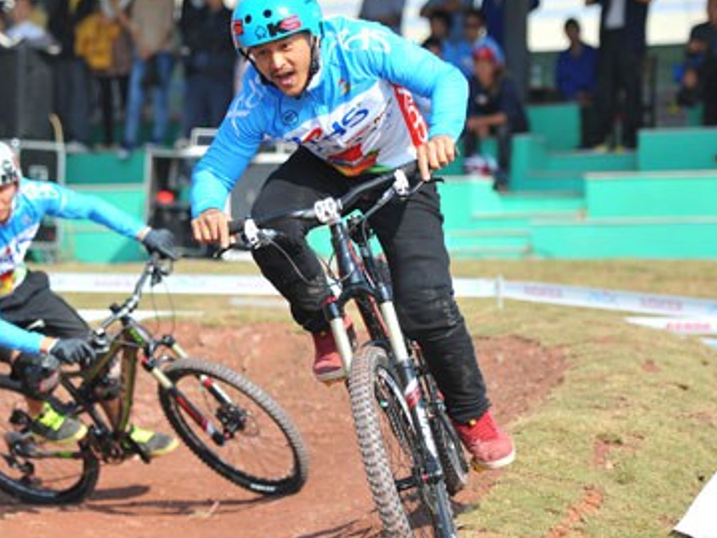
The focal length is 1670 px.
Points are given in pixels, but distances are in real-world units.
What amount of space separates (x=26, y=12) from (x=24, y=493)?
12.5 meters

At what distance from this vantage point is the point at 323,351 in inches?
277

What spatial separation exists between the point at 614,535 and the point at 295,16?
8.66 feet

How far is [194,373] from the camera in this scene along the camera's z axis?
30.8 feet

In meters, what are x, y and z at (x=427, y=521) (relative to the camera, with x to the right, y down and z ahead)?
(0.26, 0.97, 6.43)

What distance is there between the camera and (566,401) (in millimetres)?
9379

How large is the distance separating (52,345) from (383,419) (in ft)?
10.9

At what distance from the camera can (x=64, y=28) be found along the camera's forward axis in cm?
2172

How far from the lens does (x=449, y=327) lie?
272 inches

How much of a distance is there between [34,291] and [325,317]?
11.7ft

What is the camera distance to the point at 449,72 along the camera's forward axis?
686cm

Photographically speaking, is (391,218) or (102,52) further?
(102,52)

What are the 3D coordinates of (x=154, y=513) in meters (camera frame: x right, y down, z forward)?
(-1.21, 1.45, 9.89)

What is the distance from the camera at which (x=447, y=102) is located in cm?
669

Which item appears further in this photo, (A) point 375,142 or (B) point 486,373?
(B) point 486,373

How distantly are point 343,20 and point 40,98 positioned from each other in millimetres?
13582

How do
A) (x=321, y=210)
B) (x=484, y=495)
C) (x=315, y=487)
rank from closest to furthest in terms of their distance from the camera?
(x=321, y=210), (x=484, y=495), (x=315, y=487)

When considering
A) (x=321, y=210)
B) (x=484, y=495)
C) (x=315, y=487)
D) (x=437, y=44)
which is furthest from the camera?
(x=437, y=44)

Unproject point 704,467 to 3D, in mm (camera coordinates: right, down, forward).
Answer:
(1730, 993, 8462)

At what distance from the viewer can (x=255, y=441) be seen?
9662 millimetres

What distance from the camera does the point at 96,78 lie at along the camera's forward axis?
22211 mm

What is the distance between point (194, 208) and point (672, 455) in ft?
10.1

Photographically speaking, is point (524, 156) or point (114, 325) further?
point (524, 156)
